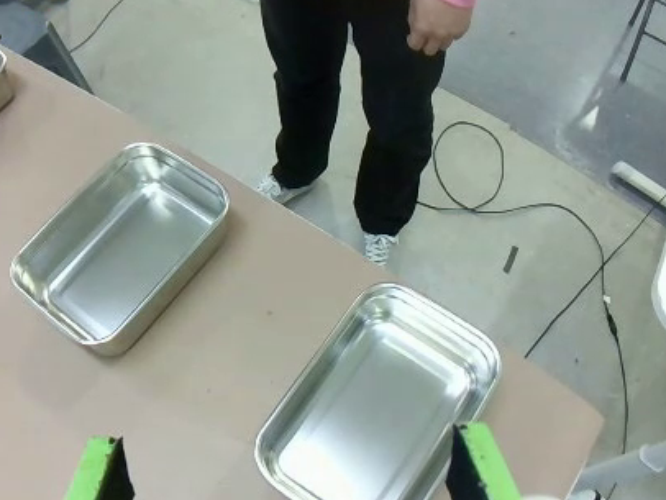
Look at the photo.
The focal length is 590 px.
Is the point at <519, 279> more than 70 centimetres from where the picture was taken?
yes
Is the point at <663, 27> more than 400 centimetres from where the picture was taken?
no
Is the point at <31, 481> more than 33 centimetres from where the picture was taken?
yes
Is the point at <7, 107> more than 100 centimetres from where the picture was taken?
no
